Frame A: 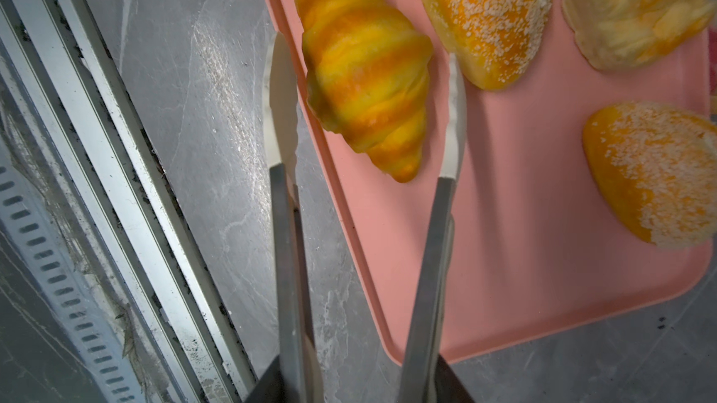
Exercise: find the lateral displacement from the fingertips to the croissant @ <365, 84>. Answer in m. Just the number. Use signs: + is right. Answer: +0.008
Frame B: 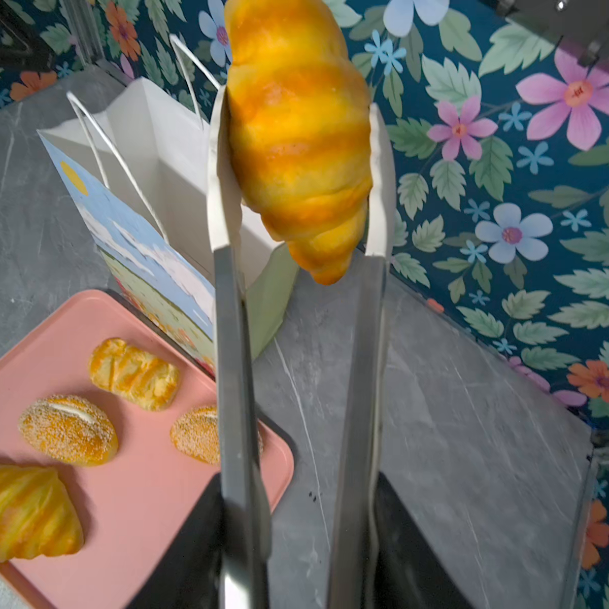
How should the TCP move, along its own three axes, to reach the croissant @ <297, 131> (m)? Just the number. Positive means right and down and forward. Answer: (+0.002, -0.082, +0.055)
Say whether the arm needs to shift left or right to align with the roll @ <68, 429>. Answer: left
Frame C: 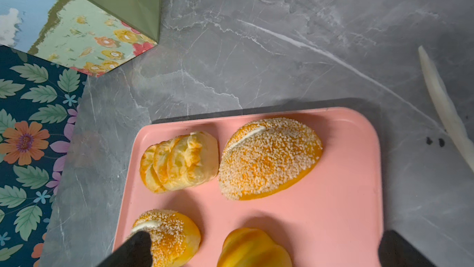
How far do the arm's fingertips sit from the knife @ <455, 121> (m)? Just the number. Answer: 0.164
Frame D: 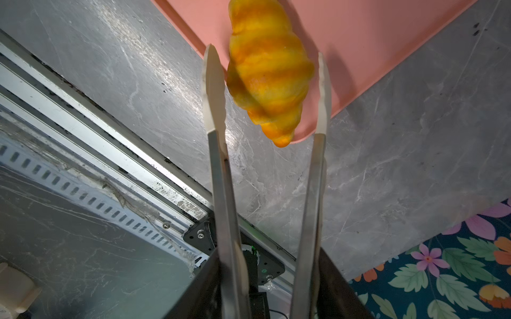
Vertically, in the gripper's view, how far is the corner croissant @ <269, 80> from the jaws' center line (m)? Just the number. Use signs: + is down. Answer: -0.072
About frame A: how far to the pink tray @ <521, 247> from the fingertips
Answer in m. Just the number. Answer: 0.194
